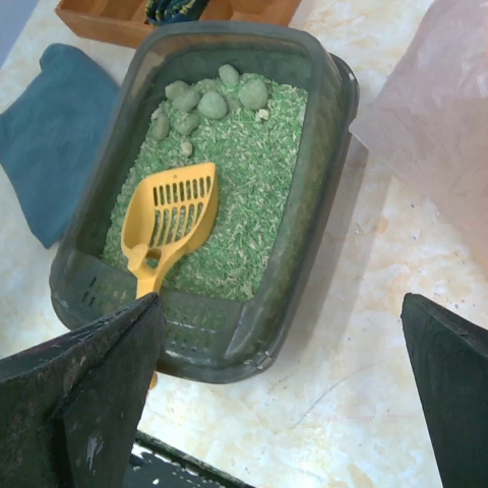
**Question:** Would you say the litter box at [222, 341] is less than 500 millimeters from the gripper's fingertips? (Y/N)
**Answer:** Y

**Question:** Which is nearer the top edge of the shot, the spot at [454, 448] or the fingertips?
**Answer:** the fingertips

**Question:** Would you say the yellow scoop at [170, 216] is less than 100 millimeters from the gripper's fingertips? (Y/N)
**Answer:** N

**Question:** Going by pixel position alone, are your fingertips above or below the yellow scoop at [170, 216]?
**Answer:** below

